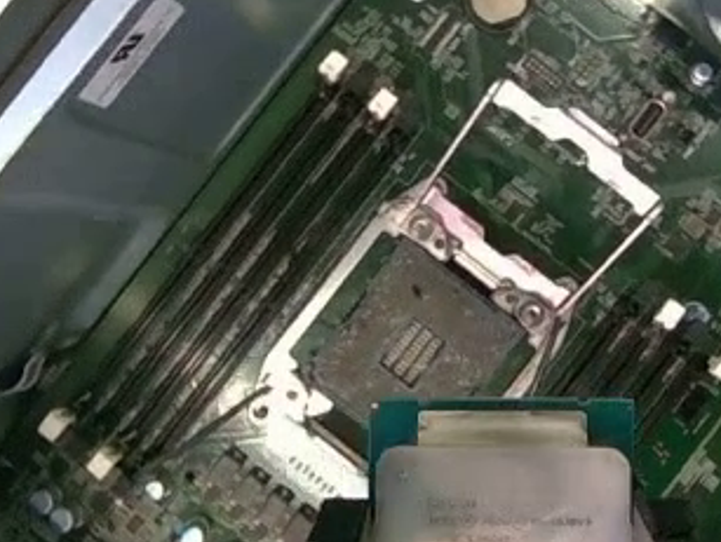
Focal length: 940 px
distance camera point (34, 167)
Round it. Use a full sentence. The z-distance from the camera to point (34, 167) is 21cm.
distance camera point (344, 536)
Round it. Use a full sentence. The z-distance from the camera to point (344, 536) is 15cm.
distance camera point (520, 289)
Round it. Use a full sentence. The z-distance from the camera to point (520, 289) is 30cm.
